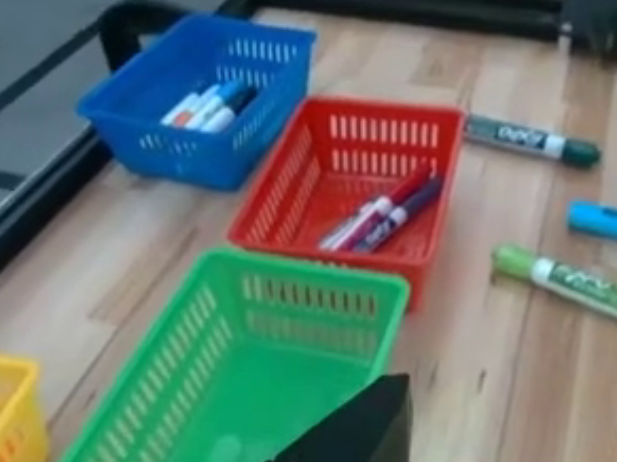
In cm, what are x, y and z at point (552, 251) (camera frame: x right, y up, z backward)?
(15.9, -1.2, -43.1)

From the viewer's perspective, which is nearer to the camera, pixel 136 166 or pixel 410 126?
pixel 410 126

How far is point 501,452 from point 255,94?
36.3 centimetres

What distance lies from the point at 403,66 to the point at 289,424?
0.380 m

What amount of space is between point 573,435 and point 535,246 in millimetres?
144

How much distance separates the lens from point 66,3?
9.937ft

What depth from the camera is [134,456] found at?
1.090 ft

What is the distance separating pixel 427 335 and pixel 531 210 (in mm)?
134

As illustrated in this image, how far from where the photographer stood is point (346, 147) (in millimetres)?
501

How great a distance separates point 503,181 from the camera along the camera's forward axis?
19.32 inches

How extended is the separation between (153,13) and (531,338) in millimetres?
449

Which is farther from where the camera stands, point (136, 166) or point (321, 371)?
point (136, 166)

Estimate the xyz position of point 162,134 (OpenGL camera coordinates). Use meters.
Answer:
(-0.094, 0.063, -0.498)

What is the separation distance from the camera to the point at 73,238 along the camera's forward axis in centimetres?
49.9

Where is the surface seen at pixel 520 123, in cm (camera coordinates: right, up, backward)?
(17.1, 8.8, -54.2)

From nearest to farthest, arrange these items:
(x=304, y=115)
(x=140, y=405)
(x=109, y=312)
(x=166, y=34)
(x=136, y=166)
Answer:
(x=140, y=405) < (x=109, y=312) < (x=304, y=115) < (x=136, y=166) < (x=166, y=34)

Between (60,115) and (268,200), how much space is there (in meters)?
2.102

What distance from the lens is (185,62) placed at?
23.66 inches

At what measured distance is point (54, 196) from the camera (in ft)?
1.712

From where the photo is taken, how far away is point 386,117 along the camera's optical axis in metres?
0.479

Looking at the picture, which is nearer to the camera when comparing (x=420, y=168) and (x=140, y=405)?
(x=140, y=405)

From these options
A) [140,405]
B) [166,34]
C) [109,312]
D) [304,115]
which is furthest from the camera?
[166,34]

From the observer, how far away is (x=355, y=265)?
1.219ft
